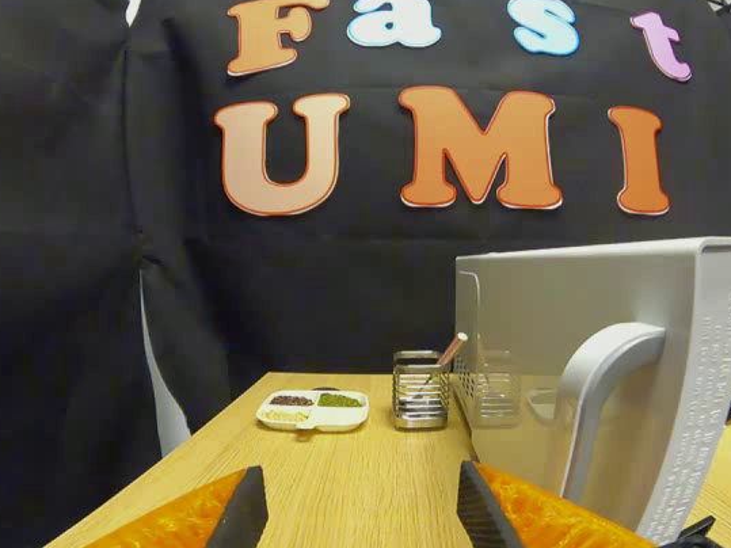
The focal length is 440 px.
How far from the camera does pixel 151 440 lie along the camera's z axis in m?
0.95

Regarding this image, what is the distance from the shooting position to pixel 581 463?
0.12 metres

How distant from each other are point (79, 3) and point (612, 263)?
1249 millimetres

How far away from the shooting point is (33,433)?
1.912 ft

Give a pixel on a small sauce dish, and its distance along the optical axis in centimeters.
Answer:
[312, 408], 60.2 centimeters

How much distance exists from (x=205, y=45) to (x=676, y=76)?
131.3 cm

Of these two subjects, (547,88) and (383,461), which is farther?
(547,88)

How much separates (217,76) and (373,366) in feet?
2.96

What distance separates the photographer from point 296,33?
94.7 cm

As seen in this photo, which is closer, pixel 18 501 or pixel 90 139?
pixel 18 501

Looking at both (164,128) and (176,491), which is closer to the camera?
(176,491)

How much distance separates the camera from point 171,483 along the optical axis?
1.183 ft

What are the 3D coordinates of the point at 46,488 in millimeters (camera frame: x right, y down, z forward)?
(-623, 479, 577)

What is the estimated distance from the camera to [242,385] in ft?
3.49

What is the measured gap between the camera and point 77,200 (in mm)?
755

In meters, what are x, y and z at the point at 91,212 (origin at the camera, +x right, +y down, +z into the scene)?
(-0.590, -0.155, 0.794)

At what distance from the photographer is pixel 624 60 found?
0.88m

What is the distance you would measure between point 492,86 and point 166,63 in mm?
860

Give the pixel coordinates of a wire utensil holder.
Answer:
(417,389)
